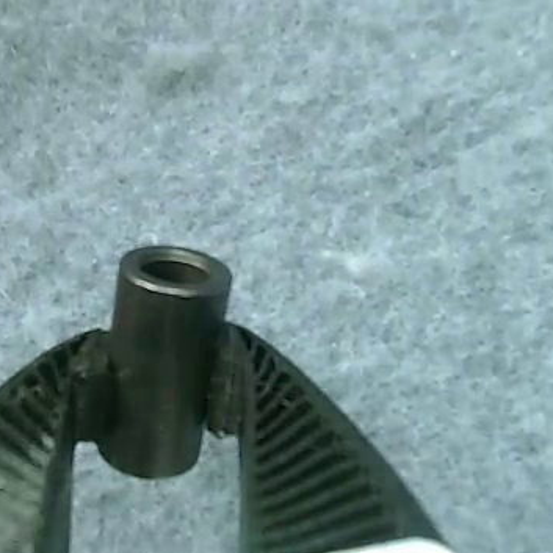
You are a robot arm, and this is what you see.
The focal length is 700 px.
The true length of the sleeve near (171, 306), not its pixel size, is 0.037 m.
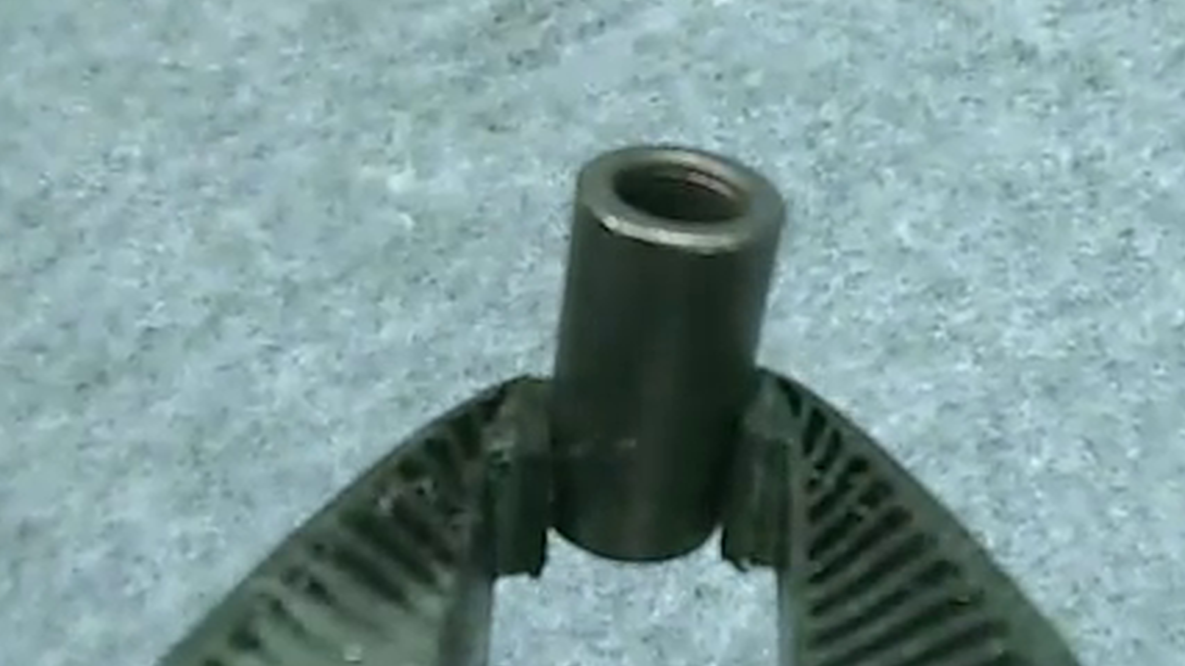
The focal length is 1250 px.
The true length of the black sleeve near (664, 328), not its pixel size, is 0.040 m.
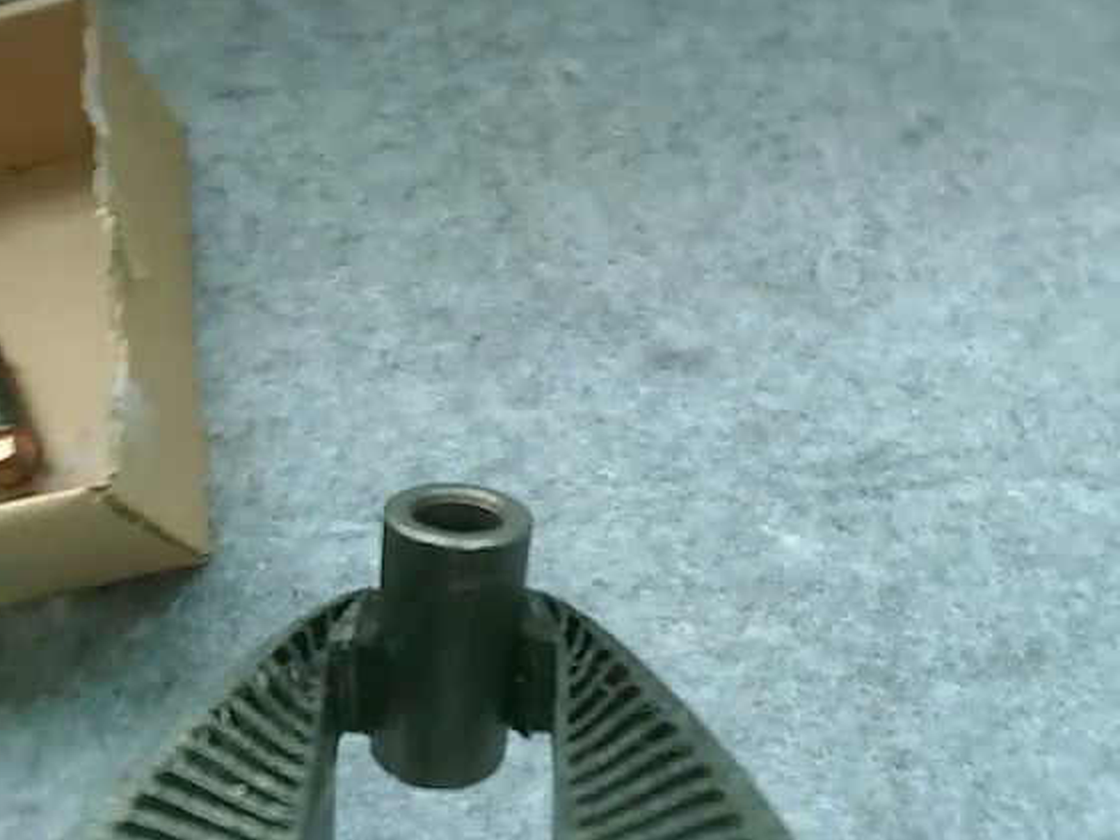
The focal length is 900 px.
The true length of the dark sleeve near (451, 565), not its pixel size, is 0.039 m.
